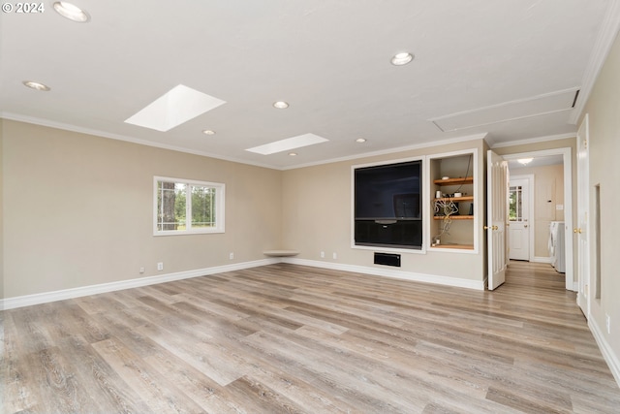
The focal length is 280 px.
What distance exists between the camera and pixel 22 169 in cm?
363

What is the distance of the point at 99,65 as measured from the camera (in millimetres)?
2412

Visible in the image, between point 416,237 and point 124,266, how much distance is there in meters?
4.95

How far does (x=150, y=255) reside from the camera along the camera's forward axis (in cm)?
477

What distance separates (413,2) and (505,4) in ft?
1.89

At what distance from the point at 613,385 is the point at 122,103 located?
5.04m

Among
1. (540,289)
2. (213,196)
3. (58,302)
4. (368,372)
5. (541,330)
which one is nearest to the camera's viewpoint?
(368,372)

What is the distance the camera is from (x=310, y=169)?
21.9ft

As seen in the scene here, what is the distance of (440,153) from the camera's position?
4781mm

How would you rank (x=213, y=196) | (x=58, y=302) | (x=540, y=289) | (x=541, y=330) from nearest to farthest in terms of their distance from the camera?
(x=541, y=330), (x=58, y=302), (x=540, y=289), (x=213, y=196)

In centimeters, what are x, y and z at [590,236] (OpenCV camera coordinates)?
(275, 29, 272)

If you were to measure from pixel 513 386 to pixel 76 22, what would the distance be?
3.88 m

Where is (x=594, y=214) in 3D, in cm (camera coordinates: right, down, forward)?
(271, 7, 264)

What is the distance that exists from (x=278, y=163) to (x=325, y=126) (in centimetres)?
283

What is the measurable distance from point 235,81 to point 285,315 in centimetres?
259

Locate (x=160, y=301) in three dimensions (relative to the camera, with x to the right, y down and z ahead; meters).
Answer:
(-2.06, 1.29, 3.80)

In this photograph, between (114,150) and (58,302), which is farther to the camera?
(114,150)

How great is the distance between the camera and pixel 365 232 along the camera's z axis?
18.6 feet

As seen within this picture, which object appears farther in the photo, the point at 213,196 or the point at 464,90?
the point at 213,196

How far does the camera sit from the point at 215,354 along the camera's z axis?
2.32 metres

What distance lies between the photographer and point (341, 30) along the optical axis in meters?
1.97

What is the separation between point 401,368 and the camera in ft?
6.86
